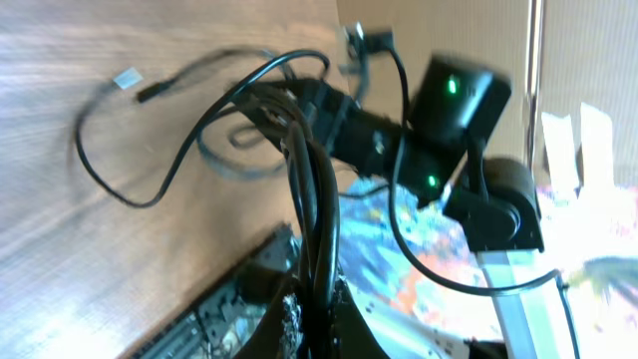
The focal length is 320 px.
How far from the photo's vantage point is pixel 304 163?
0.10m

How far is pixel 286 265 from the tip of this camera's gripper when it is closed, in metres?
0.56

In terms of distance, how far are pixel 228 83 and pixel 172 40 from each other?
0.11m

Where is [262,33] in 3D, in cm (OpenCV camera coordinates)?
(-10.4, -26.6, 58.7)

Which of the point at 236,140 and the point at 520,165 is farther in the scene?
the point at 236,140

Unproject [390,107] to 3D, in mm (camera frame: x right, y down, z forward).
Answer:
(189, -195, 872)

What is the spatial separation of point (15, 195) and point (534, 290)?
1.581ft

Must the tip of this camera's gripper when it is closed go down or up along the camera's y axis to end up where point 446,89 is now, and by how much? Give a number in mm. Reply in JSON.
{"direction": "up", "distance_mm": 105}

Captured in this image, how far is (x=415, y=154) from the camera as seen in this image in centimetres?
28.7

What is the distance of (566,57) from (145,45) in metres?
0.79

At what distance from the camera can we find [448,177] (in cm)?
28.5

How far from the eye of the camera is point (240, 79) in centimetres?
54.2

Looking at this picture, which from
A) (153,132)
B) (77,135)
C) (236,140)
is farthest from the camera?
(236,140)

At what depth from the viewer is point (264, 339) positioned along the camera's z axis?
0.06m

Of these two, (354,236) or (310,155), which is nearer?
(310,155)

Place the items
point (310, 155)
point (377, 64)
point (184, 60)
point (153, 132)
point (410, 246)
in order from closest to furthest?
1. point (310, 155)
2. point (153, 132)
3. point (184, 60)
4. point (377, 64)
5. point (410, 246)

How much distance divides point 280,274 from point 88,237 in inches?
9.90

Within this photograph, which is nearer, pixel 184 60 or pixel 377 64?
pixel 184 60

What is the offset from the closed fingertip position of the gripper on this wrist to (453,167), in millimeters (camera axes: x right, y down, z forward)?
(117, -45, 186)

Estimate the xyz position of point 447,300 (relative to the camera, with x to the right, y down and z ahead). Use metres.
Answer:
(0.417, 0.396, 1.057)

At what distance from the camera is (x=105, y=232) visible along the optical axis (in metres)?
0.36

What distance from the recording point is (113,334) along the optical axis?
375mm

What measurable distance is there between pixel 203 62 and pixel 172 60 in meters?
0.05

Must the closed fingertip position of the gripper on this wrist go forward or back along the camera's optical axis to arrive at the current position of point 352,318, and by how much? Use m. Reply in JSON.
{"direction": "back", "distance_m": 0.027}

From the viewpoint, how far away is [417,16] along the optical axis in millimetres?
760

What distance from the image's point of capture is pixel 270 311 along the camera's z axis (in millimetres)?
71

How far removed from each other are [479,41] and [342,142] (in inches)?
24.20
